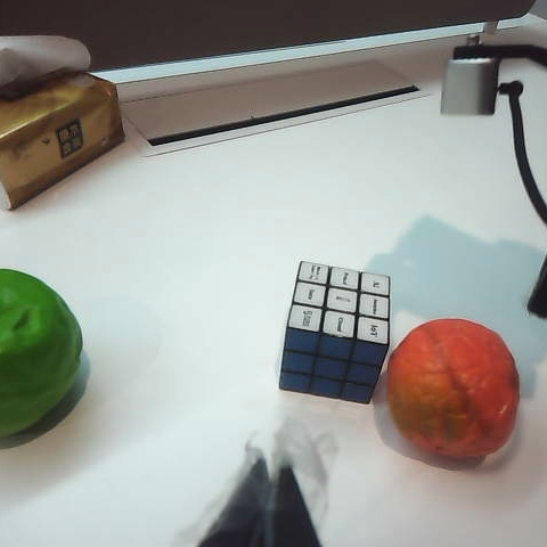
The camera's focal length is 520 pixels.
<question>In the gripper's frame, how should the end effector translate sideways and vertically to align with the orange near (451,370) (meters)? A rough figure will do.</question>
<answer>right 0.07, then down 0.09</answer>
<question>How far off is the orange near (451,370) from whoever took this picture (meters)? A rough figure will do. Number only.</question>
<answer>0.26</answer>
